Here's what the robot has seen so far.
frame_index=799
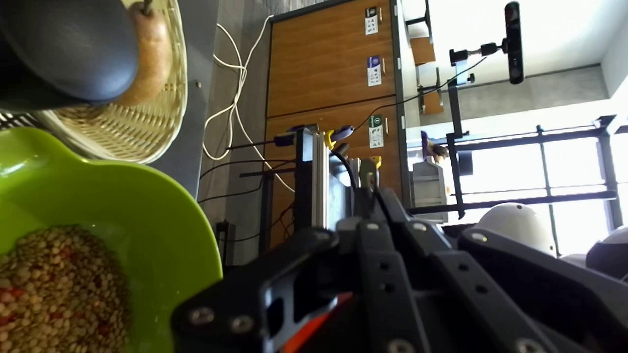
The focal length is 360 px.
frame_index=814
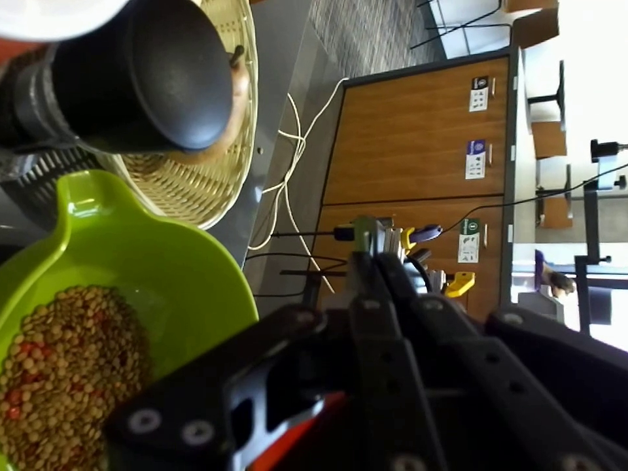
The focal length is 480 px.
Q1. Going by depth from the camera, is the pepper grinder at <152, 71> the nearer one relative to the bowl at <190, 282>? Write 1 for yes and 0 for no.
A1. 1

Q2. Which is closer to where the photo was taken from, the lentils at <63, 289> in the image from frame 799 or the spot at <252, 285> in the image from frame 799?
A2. The spot at <252, 285> in the image from frame 799 is in front.

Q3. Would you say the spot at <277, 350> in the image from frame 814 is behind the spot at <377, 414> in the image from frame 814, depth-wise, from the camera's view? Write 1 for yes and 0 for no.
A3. 1

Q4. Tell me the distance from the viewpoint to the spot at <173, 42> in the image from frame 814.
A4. Approximately 167 millimeters.

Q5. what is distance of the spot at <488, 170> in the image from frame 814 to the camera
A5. That's 2045 millimeters.

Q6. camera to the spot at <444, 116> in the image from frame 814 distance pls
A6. Around 2313 millimeters.

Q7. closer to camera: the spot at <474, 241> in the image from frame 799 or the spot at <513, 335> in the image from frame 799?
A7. It's the spot at <513, 335> in the image from frame 799.

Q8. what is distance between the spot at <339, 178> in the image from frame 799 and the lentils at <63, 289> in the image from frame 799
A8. Around 635 millimeters.

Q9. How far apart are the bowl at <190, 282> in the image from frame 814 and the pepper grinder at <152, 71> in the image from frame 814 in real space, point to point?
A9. Just about 166 millimeters.

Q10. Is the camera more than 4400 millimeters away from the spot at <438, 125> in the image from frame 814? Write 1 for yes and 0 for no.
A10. 0

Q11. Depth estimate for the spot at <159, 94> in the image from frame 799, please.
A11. Looks like 325 millimeters.

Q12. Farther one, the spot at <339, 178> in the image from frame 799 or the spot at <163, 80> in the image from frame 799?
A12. I think the spot at <339, 178> in the image from frame 799.

